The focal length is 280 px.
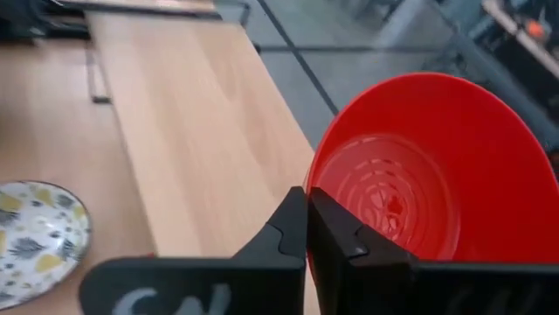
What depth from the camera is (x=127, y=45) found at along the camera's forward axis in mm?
334

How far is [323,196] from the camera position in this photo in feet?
0.310

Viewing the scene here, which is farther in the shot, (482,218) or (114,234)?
(114,234)

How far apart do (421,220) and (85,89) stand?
0.510 metres

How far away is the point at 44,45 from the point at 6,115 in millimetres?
157

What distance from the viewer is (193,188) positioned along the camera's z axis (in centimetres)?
27.3

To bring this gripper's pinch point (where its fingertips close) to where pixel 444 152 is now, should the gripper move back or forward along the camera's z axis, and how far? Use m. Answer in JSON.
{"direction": "forward", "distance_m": 0.045}

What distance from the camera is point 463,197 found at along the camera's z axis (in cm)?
15.4

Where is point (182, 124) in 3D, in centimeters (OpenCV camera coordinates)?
(-10.7, -3.7, 30.7)

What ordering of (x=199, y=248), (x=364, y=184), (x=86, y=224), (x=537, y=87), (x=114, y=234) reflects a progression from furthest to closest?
(x=537, y=87) → (x=114, y=234) → (x=86, y=224) → (x=199, y=248) → (x=364, y=184)

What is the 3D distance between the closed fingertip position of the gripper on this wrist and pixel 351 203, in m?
0.045

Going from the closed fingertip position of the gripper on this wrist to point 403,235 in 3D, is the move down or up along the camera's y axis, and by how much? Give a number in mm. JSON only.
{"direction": "down", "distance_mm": 23}

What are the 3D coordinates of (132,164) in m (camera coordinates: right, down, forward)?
(-0.138, 0.005, 0.261)

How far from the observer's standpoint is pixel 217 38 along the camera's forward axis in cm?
41.5

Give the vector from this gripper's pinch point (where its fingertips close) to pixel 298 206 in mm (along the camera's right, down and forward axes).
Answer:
(-5, -4, -24)

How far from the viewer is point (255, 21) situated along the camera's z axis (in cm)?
206.1

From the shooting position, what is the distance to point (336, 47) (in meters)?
2.305

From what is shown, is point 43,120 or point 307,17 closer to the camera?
point 43,120

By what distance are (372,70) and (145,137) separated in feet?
7.654

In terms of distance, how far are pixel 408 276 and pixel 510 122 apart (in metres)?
0.145

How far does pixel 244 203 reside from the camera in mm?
288

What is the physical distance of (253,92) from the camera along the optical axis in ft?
1.264

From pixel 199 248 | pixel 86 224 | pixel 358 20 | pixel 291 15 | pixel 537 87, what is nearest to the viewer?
pixel 199 248

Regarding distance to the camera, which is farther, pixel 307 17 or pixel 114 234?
pixel 307 17

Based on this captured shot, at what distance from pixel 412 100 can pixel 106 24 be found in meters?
0.366

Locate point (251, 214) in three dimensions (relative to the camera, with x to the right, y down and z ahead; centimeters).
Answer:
(-3.0, 5.7, 28.5)

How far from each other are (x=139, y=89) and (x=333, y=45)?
88.33 inches
